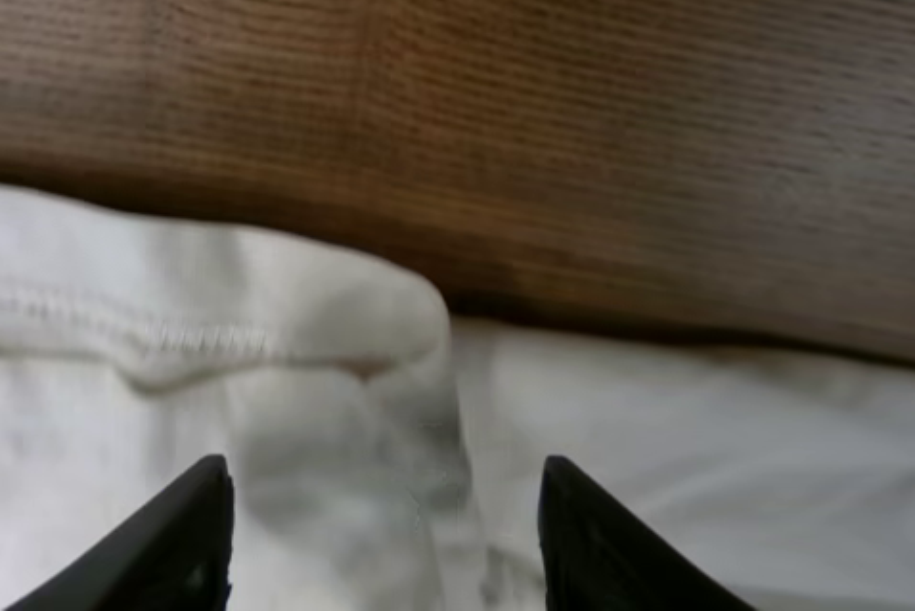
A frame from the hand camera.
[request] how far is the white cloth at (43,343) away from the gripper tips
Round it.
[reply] Around 0.08 m to the white cloth at (43,343).
